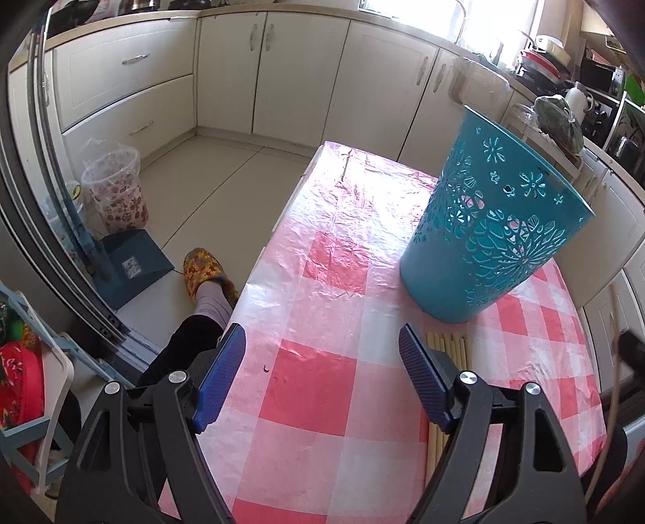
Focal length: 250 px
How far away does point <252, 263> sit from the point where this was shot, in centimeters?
Around 74.8 centimeters
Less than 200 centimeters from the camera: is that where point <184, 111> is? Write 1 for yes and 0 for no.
1
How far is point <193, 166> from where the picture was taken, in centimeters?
Around 100.3 centimeters
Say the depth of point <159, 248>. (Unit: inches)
Around 26.7 inches
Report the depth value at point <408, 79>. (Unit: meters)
Around 0.765 meters
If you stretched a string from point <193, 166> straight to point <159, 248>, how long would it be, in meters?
Around 0.528 meters
